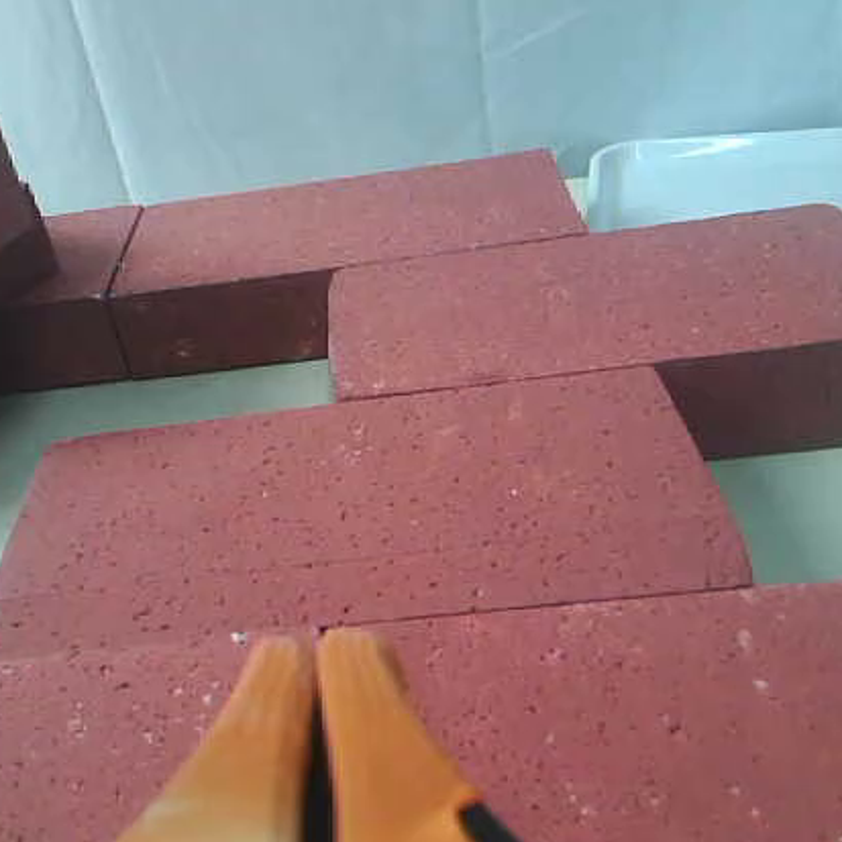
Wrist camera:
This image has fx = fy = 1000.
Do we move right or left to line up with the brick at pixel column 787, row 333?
right

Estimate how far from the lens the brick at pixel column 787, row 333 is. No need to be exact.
roughly 382 millimeters

